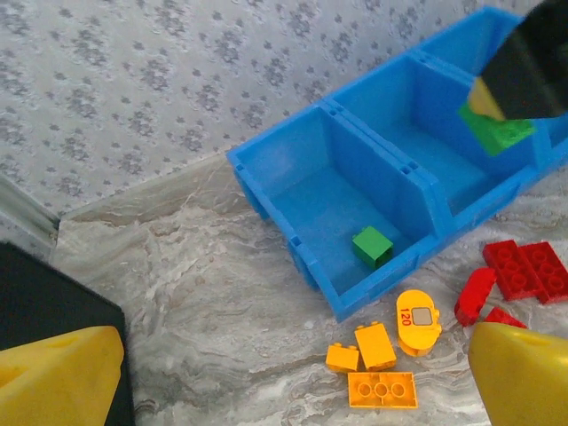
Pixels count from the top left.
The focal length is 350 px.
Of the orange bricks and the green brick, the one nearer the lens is the orange bricks.
